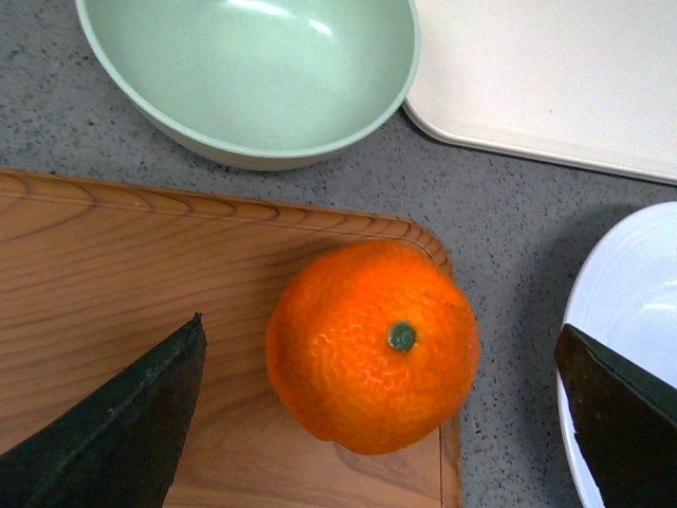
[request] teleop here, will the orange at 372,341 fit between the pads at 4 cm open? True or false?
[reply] False
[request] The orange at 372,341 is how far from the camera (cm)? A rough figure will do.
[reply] 12 cm
